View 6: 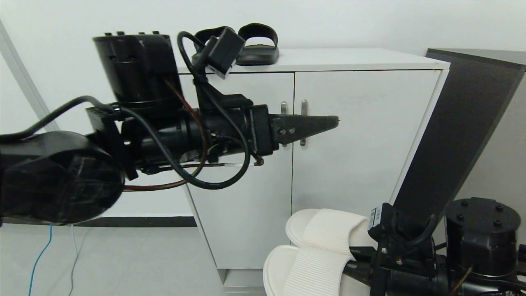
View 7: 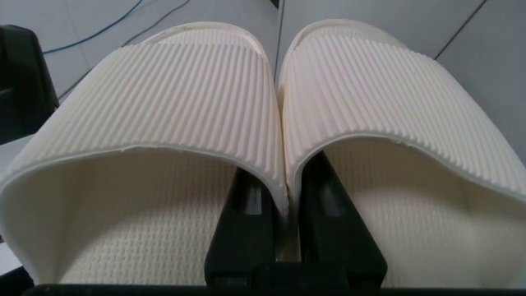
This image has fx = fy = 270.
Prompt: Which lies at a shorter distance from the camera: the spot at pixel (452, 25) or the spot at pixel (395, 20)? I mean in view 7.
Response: spot at pixel (452, 25)

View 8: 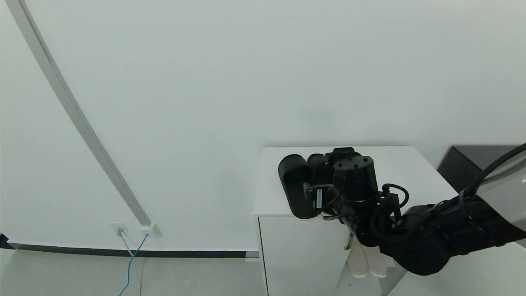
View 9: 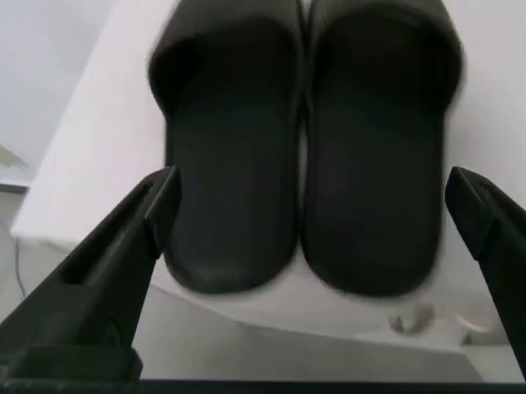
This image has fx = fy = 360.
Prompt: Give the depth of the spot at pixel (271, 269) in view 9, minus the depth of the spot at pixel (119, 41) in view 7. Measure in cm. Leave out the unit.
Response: -70.3

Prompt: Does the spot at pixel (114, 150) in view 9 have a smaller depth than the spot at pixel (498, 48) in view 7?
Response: yes

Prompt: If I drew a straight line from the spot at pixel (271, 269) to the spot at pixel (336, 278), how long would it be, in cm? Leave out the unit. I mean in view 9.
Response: 3.4

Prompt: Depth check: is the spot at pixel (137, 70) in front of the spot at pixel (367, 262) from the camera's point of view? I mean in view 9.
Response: no

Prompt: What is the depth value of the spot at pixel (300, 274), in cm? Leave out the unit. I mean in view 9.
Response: 18.9

